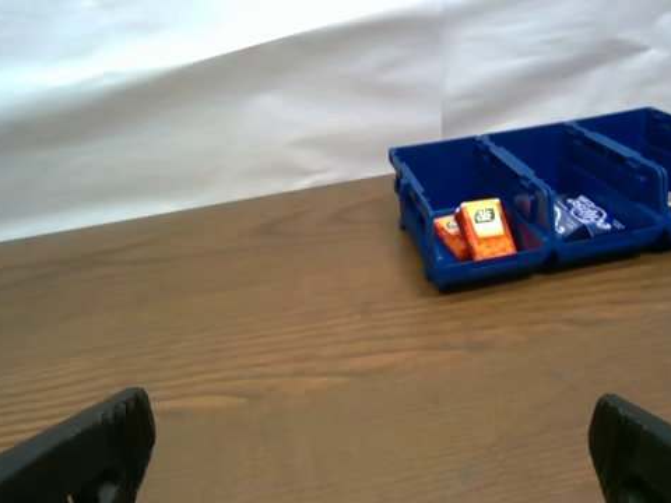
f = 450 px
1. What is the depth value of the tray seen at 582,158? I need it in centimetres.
44.7cm
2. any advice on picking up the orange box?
grip its sides gently, don't crush it
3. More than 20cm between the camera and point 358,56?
Yes
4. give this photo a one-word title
sorting
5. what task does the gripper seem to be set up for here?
sorting small packets into bins
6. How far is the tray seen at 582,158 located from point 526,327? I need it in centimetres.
21.5cm
